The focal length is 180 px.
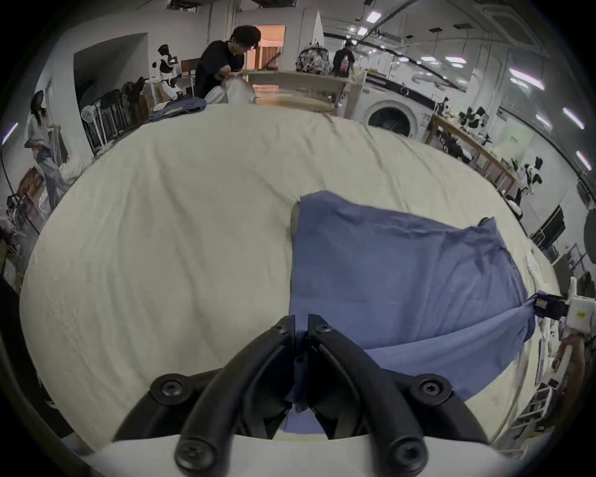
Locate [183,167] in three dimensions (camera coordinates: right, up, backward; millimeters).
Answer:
(-227, 141, -284)

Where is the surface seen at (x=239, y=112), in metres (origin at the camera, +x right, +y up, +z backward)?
(-0.224, 0.485, -0.541)

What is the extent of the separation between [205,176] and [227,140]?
0.526ft

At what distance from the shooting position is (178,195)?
23.9 cm

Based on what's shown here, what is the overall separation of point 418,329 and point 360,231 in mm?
148

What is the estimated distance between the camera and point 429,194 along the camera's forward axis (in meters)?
0.351

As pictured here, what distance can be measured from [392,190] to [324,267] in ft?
0.825

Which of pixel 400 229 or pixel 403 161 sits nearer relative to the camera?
pixel 400 229

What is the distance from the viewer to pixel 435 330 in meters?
0.152

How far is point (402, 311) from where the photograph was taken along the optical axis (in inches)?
6.49

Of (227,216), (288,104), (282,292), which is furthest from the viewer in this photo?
(288,104)

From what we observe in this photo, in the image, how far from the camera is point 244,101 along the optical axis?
3.423 ft

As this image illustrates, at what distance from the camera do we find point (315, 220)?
0.231m

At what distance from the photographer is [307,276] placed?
0.640 feet

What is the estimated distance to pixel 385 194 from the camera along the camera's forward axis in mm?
315

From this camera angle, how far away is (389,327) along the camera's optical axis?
0.508 feet

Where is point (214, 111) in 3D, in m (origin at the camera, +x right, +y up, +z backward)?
(-0.342, 0.523, -0.547)

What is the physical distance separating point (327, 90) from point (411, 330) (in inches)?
61.79

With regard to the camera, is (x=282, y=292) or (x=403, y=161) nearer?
(x=282, y=292)

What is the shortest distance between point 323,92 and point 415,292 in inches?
62.09

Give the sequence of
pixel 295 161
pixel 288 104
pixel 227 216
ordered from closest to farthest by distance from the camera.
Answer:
pixel 227 216 < pixel 295 161 < pixel 288 104

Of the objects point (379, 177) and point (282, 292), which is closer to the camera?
point (282, 292)

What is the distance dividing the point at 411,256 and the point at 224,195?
29.6cm
